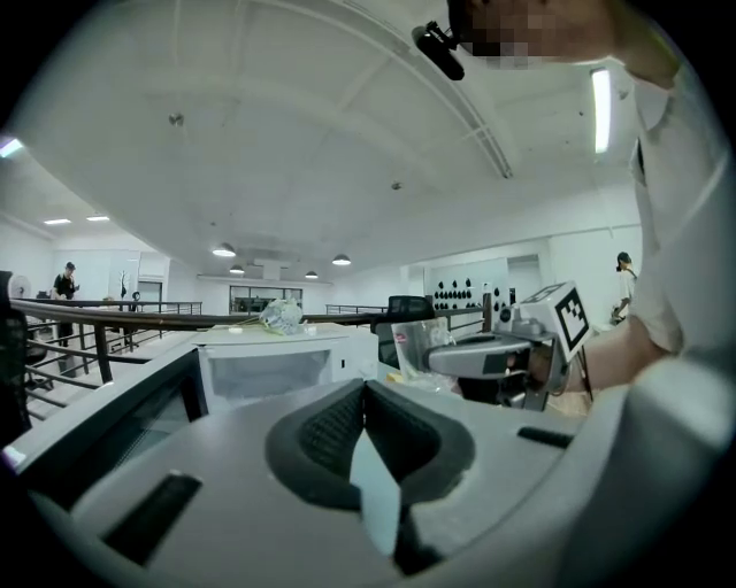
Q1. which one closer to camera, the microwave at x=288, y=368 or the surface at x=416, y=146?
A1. It looks like the microwave at x=288, y=368 is nearer.

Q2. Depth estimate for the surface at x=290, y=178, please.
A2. I'd estimate 293.4 centimeters.

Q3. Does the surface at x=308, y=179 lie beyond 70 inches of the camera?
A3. Yes

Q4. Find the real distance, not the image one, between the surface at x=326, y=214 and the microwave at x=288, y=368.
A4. roughly 448.5 centimeters

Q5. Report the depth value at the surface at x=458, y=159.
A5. The surface at x=458, y=159 sits about 239.7 centimeters away.

